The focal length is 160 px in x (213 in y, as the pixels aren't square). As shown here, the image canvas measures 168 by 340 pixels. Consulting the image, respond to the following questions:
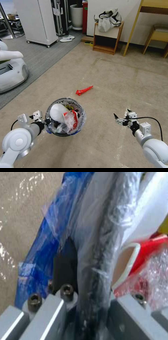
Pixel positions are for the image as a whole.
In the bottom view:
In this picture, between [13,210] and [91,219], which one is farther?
[13,210]

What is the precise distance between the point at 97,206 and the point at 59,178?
413 millimetres

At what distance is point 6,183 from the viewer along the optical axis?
1.244ft

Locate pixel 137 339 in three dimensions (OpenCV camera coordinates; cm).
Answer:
(2.3, 2.8, 7.7)

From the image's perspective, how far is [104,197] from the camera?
87 millimetres

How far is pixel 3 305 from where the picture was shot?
0.338 m

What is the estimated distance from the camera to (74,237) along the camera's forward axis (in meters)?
0.123

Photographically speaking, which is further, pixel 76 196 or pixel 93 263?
pixel 76 196

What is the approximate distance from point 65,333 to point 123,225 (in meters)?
0.056

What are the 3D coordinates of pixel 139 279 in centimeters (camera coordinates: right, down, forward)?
(6.0, 2.0, 19.2)

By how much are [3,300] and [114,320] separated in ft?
1.047

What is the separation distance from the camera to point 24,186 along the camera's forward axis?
405 mm

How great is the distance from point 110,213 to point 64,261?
4.5 cm

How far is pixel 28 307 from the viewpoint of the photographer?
0.090 meters

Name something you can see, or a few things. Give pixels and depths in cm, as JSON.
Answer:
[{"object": "trash bin", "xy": [99, 240], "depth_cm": 8.6}]

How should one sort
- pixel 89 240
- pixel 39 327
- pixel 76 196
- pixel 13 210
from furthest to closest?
pixel 13 210
pixel 76 196
pixel 89 240
pixel 39 327

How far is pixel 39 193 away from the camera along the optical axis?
427 millimetres

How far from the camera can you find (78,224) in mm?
119
